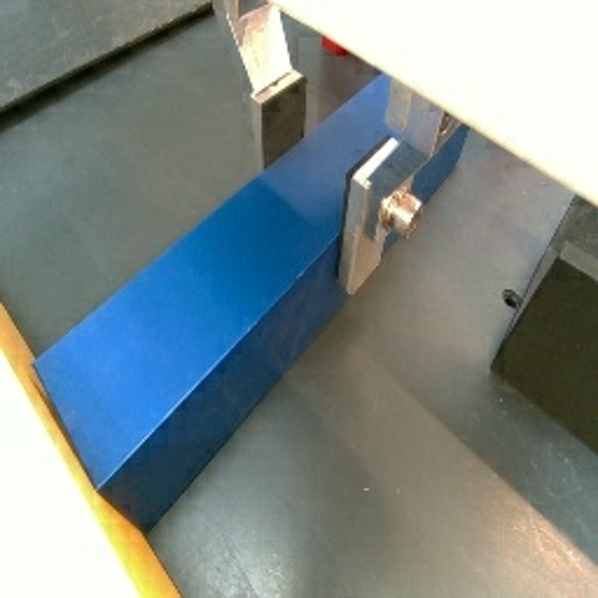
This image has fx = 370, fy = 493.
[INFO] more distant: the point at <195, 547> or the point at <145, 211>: the point at <145, 211>
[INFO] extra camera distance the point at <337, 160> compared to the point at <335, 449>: 1.3 inches
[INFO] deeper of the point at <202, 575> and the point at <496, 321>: the point at <496, 321>
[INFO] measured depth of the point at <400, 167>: 4.7 inches
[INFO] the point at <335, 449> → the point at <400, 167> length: 3.0 inches
